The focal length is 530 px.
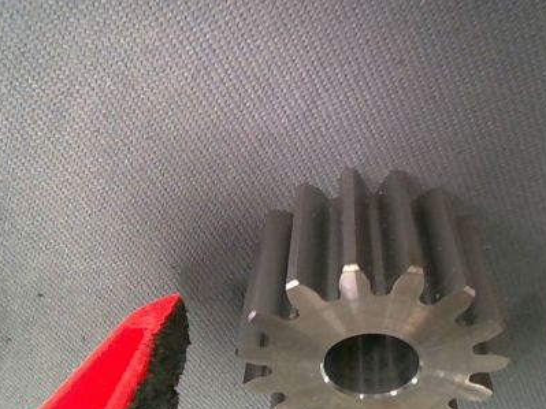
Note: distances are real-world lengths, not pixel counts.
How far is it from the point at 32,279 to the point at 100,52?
5.1 centimetres

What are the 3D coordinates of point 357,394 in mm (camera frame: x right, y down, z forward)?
(14, 31, 86)

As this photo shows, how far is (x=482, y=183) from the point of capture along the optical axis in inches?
3.36

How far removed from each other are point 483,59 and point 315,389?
57mm

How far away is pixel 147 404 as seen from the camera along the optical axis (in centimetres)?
7.8

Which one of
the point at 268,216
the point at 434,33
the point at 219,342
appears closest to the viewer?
the point at 434,33

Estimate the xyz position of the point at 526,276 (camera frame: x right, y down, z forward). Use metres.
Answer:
(0.048, 0.014, 0.095)

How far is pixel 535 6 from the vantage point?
68 millimetres

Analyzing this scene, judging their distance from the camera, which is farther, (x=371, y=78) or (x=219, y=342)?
(x=219, y=342)

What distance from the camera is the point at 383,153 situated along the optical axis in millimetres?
85

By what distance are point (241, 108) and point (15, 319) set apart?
7.0 cm

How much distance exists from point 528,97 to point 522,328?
0.052 meters

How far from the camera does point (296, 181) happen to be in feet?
0.293

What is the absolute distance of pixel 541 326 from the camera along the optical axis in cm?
10.3

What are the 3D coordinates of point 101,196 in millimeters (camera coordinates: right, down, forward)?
(-29, -2, 95)

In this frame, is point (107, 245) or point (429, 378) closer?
point (429, 378)

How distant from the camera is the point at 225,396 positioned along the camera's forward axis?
124 millimetres

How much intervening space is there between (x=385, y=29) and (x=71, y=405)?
0.214 feet

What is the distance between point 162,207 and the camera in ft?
0.311

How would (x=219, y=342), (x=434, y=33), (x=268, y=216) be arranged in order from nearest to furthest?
1. (x=434, y=33)
2. (x=268, y=216)
3. (x=219, y=342)

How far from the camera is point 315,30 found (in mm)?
74

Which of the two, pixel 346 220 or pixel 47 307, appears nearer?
pixel 346 220
